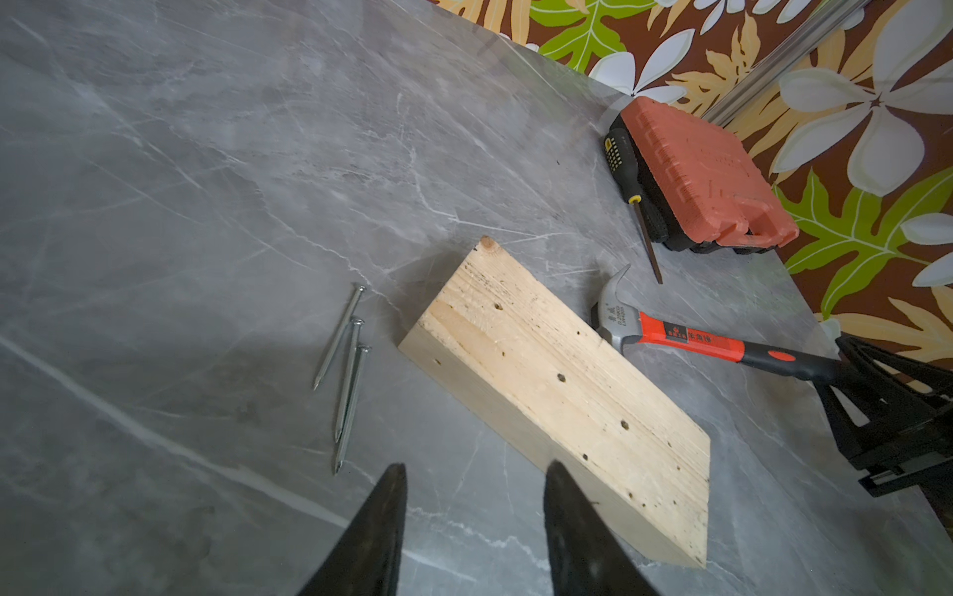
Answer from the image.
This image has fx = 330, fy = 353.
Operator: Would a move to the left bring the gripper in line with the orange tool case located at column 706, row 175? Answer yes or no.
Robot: no
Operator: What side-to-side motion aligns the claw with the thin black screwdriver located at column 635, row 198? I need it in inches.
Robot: 7.4 in to the right, approximately.
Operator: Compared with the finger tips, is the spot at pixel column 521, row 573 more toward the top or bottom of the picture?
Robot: The spot at pixel column 521, row 573 is closer to the bottom edge than the finger tips.
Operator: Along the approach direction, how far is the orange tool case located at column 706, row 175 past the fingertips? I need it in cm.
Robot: Still 35.3 cm.
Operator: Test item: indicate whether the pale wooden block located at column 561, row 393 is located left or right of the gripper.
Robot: Looks like right.
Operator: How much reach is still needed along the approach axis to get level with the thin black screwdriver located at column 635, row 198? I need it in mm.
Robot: Roughly 332 mm.
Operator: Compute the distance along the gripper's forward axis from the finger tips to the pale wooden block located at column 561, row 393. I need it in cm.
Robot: 8.1 cm along the approach axis.
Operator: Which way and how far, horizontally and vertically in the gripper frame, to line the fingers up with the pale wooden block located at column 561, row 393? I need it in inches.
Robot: It's 1.9 in to the right and 1.7 in down.
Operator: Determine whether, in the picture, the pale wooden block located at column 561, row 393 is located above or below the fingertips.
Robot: The pale wooden block located at column 561, row 393 appears above the fingertips in the picture.
